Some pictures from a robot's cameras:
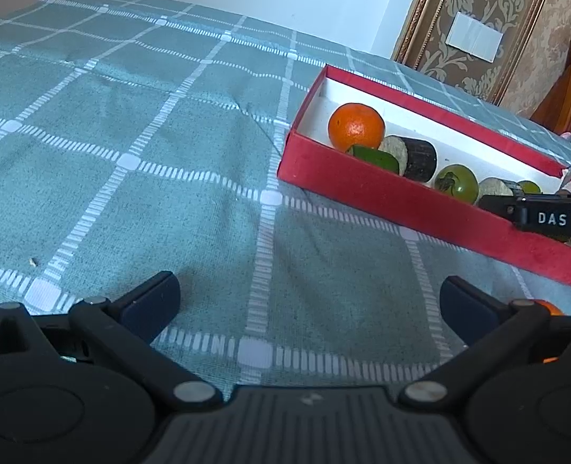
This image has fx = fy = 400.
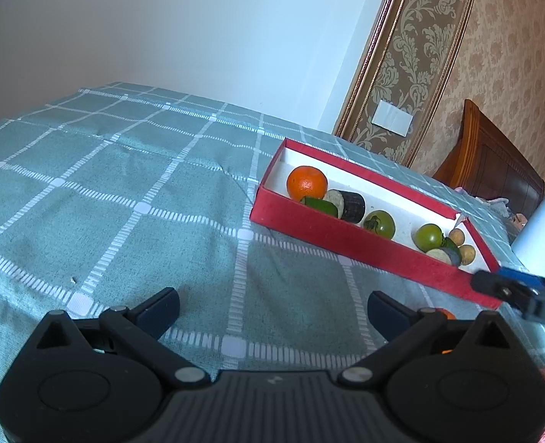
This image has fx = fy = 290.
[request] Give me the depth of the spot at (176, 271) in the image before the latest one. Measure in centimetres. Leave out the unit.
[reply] 16.7
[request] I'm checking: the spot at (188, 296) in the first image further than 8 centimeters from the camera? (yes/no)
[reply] yes
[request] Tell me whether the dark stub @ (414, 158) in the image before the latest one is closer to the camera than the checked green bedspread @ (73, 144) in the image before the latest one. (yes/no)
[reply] no
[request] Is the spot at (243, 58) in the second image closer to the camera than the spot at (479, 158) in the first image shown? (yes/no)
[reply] no
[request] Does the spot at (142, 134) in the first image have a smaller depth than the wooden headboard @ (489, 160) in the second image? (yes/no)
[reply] yes
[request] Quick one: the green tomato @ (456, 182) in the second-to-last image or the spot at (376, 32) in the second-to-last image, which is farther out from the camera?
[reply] spot at (376, 32) in the second-to-last image
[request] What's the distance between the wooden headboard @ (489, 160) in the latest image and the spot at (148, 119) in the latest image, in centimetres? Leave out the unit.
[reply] 146.1
